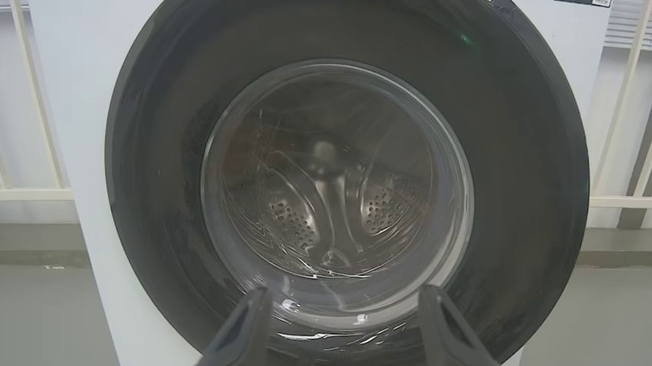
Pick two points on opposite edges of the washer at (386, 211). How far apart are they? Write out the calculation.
True size ~ 54.0 cm
Endpoints: (78, 211), (586, 211)
Size in pixels = 586 - 78 = 508 px
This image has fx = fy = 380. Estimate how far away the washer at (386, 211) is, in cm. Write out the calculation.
Depth = focal length * true size / size in pixels = 380 * 54.0 / 508 = 40.4 cm
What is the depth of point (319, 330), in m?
0.481
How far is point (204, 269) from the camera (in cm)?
45.1
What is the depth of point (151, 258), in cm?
42.0
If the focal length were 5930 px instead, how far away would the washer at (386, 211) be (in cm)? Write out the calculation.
Depth = focal length * true size / size in pixels = 5930 * 54.0 / 508 = 630.4 cm
